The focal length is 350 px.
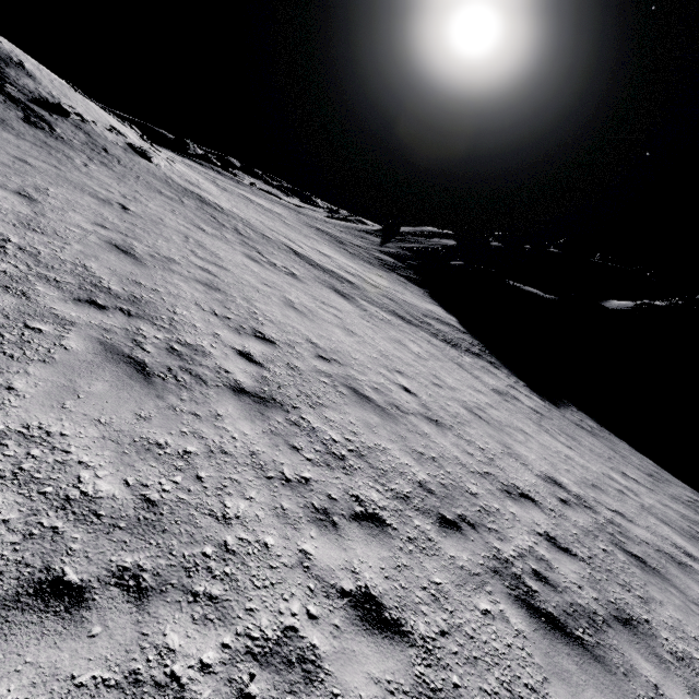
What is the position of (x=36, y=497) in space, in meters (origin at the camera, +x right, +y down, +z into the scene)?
(-2.25, 1.06, 2.51)

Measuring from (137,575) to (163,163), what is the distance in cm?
2471

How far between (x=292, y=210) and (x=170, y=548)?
55575mm

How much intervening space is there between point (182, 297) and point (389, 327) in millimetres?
8971

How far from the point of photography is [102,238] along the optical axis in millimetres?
7363

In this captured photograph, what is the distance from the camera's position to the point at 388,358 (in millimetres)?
10133

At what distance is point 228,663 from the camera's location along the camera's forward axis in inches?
87.9

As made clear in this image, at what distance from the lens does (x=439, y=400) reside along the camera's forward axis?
9.12 m

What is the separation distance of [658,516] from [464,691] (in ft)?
33.6

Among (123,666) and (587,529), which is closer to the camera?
(123,666)

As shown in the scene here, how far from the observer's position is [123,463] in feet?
10.1

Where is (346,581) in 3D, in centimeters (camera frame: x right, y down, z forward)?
(-2, 211, 317)

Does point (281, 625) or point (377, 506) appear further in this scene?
point (377, 506)

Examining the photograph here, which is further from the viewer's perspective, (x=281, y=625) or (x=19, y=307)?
(x=19, y=307)

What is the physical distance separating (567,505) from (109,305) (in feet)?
30.2

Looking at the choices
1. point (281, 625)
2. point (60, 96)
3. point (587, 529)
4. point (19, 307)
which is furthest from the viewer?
point (60, 96)

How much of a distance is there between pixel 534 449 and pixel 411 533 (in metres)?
6.77

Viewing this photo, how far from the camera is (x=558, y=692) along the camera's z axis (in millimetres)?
3252

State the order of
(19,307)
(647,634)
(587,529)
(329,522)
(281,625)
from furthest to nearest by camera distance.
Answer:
(587,529)
(647,634)
(19,307)
(329,522)
(281,625)

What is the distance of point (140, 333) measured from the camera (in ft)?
16.4

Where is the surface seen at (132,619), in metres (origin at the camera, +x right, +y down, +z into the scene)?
(-1.35, 1.69, 2.18)

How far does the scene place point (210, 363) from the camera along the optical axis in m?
5.23

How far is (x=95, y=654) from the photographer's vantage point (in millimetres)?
1970
